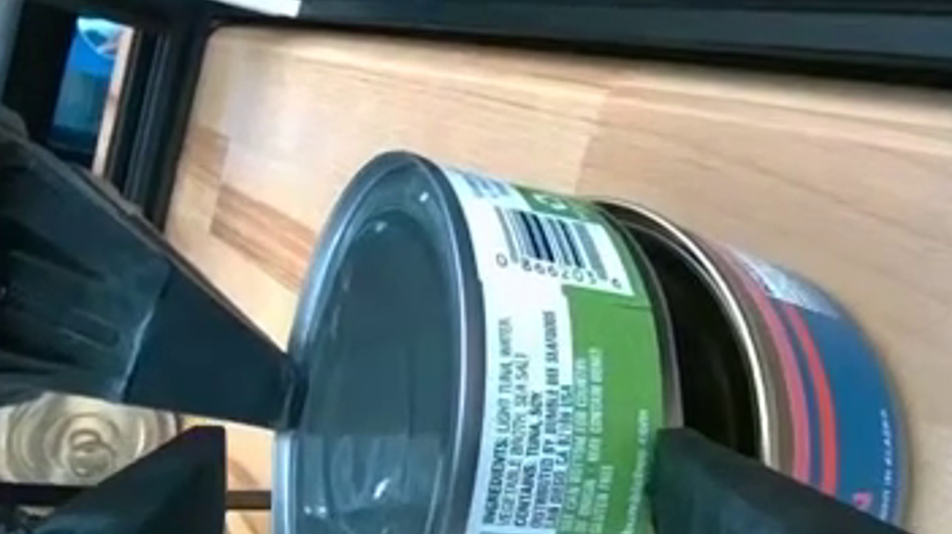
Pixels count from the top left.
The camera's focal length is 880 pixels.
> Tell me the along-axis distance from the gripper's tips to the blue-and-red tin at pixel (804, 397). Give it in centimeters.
2.5
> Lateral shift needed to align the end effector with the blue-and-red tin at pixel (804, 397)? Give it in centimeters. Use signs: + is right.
5.7
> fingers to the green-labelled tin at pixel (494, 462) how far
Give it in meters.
0.006
